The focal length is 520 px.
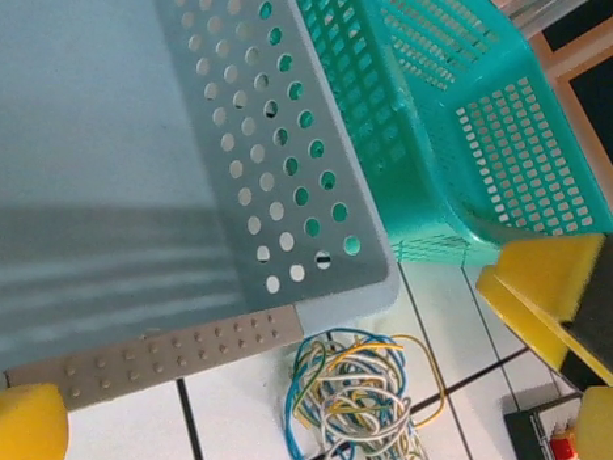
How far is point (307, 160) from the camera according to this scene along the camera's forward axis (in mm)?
225

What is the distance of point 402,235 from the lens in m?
0.26

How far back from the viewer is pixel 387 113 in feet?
0.79

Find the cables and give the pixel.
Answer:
(367,410)

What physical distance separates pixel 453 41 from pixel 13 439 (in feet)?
1.63

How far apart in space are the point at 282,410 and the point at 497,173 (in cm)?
38.0

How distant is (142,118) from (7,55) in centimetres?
6.1

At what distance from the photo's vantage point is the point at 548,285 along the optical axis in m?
0.18

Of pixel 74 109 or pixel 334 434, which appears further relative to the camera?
pixel 334 434

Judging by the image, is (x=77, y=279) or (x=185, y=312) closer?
(x=77, y=279)

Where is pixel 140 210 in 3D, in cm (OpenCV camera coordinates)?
(-7.3, -0.9, 23.0)

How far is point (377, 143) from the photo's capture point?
0.813 feet

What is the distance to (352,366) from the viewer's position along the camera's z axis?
0.890 ft

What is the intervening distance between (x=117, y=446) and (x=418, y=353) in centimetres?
21.5

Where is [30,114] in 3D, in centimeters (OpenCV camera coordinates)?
(-11.2, -4.7, 21.0)

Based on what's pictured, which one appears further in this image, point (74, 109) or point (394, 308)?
point (394, 308)

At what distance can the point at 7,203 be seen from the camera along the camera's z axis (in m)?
0.19

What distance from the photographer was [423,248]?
30.3 cm
